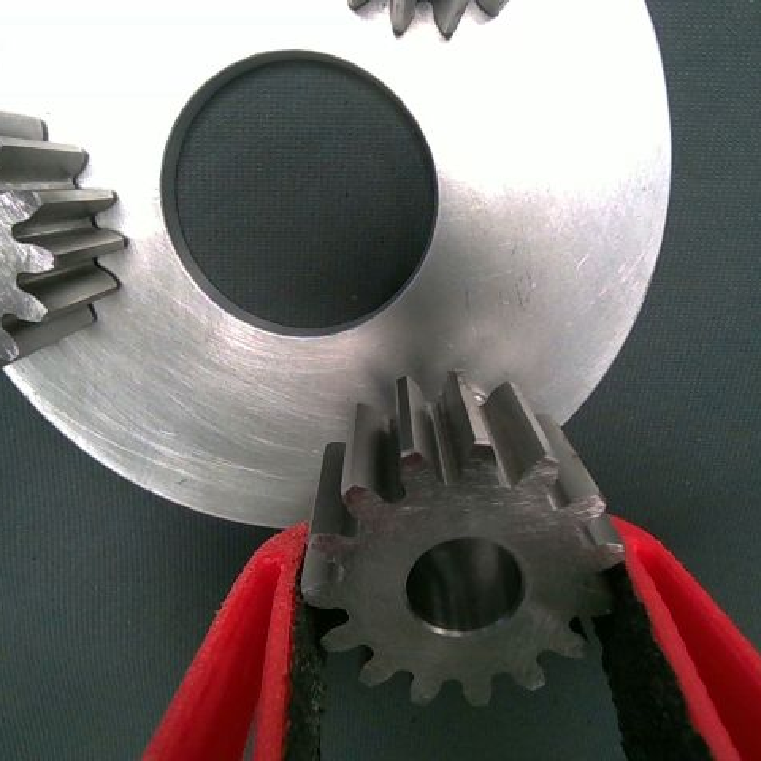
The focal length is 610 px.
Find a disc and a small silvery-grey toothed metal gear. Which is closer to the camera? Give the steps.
Disc: pixel (214, 405), depth ≈ 12.2 cm
Small silvery-grey toothed metal gear: pixel (462, 601), depth ≈ 8.3 cm
Compare the depths: 8.3 < 12.2
Closer: small silvery-grey toothed metal gear
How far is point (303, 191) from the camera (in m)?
0.115
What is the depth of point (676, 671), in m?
0.065
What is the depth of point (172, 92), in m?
0.104
